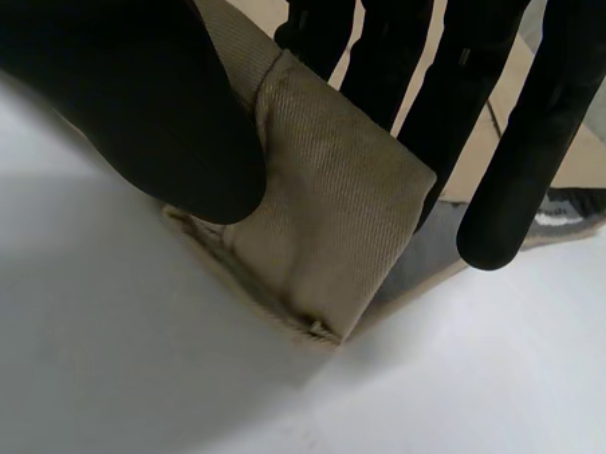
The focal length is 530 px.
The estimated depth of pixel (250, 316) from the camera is 6 in.
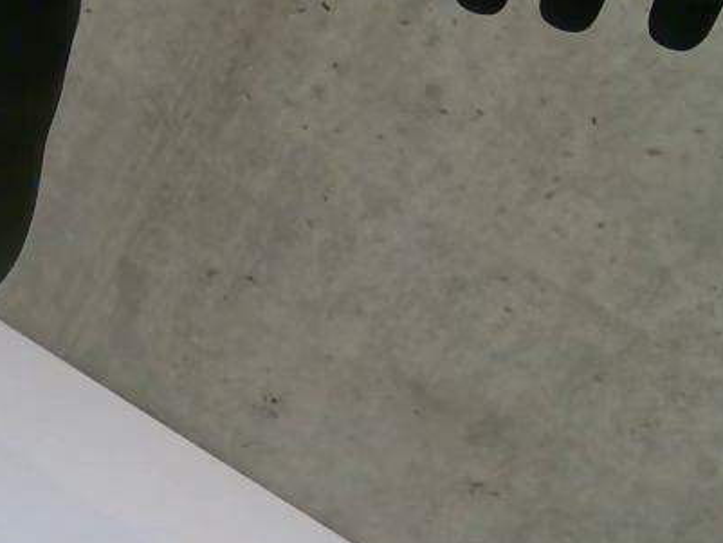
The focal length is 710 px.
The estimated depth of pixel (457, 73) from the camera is 25 in.
